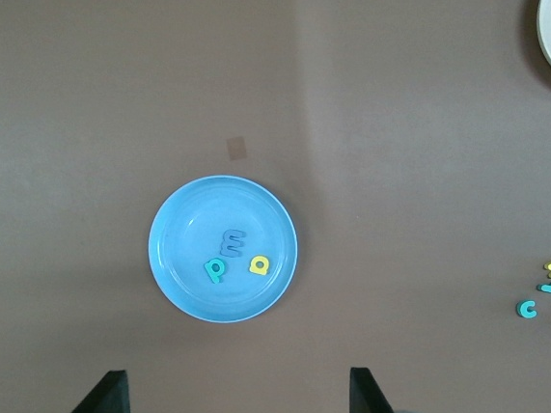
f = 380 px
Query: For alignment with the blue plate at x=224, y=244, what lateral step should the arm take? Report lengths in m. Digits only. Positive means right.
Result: -0.045
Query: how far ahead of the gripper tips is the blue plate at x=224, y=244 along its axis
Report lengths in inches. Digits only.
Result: 13.9
